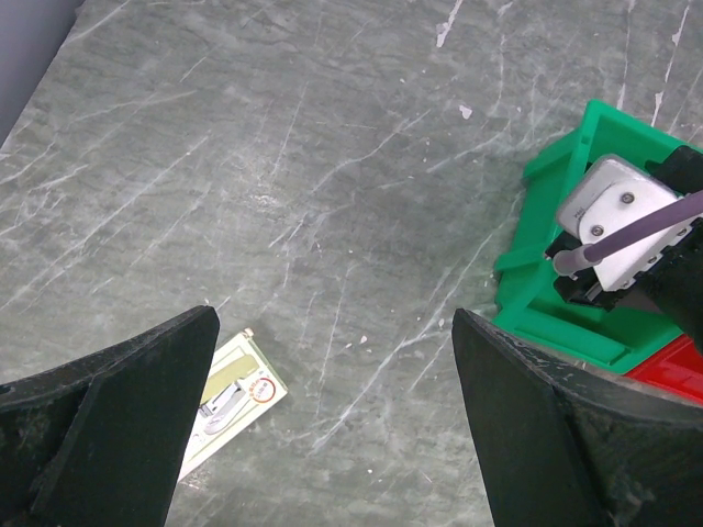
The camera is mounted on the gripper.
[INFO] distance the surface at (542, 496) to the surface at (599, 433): 2.9 cm
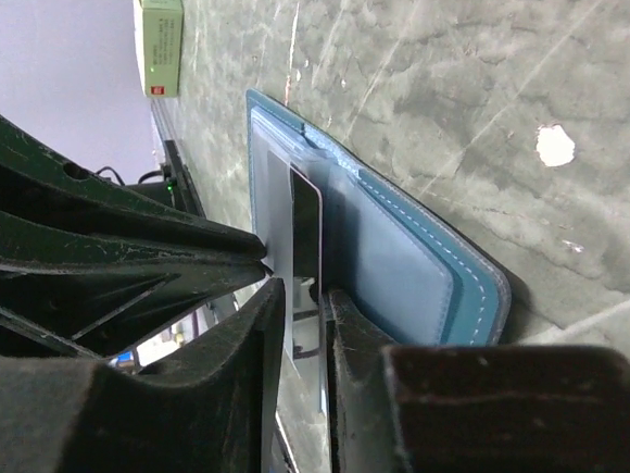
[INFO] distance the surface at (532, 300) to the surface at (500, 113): 3.6 cm
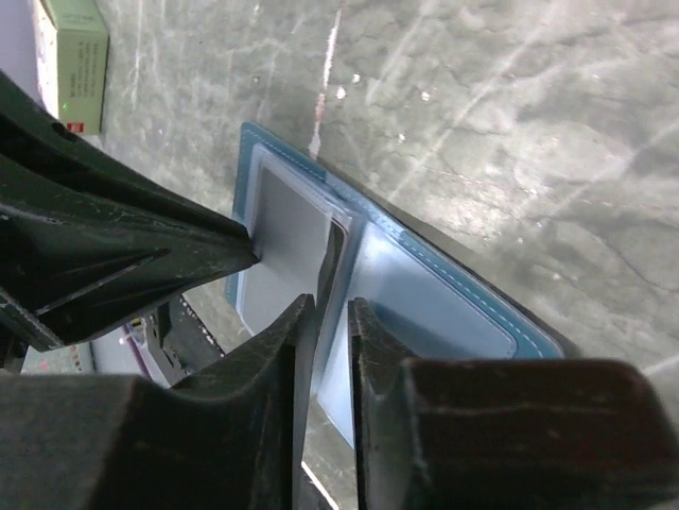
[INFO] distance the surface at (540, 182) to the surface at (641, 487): 8.5 cm
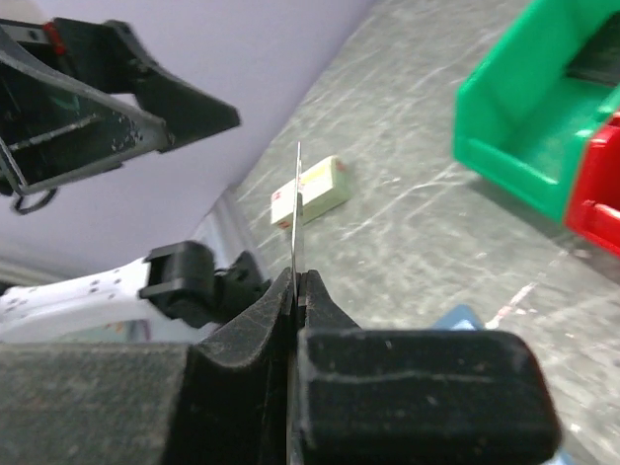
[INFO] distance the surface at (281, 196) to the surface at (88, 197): 36.1 cm
